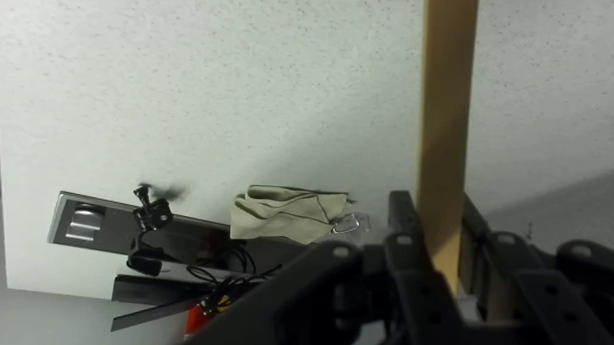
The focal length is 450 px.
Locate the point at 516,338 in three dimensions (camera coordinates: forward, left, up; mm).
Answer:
(89, -43, -34)

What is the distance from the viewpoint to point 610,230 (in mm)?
492

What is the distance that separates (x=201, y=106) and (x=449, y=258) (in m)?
0.336

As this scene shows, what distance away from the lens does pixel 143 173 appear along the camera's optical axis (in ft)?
1.903

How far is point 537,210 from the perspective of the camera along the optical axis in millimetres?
572

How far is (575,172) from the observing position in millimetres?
490

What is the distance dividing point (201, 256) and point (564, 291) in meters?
0.873

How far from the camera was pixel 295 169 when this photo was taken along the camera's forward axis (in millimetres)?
539

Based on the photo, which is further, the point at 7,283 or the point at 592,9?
the point at 7,283

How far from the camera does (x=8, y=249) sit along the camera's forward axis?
0.980 metres

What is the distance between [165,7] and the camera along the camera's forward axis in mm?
319

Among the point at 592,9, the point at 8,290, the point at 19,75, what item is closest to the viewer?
the point at 592,9

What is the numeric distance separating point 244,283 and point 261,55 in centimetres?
83.8

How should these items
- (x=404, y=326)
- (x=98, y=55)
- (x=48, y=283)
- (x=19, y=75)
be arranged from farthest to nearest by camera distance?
(x=48, y=283), (x=19, y=75), (x=98, y=55), (x=404, y=326)

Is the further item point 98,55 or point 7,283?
point 7,283

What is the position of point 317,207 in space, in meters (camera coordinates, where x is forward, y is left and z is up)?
(0.614, -0.015, -0.047)

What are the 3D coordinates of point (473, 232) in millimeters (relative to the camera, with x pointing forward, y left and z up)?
(132, -50, -18)

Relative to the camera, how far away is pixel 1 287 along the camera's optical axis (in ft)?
4.547

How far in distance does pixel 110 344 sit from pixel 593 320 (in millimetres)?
1636

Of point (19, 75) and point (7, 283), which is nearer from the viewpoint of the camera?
point (19, 75)

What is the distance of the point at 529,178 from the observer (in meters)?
0.514

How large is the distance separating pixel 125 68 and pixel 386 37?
218mm

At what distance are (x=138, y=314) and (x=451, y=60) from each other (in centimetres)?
120.5
